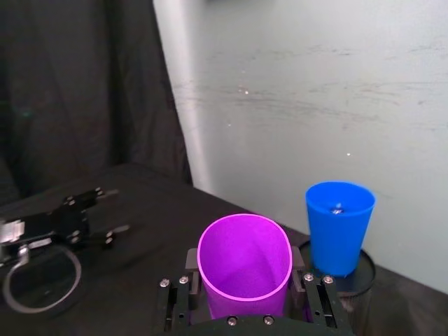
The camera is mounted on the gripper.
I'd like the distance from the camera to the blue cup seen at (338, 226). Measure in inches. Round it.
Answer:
Around 9 in.
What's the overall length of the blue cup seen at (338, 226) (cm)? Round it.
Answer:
Around 9 cm.
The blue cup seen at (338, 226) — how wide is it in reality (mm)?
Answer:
Around 51 mm.
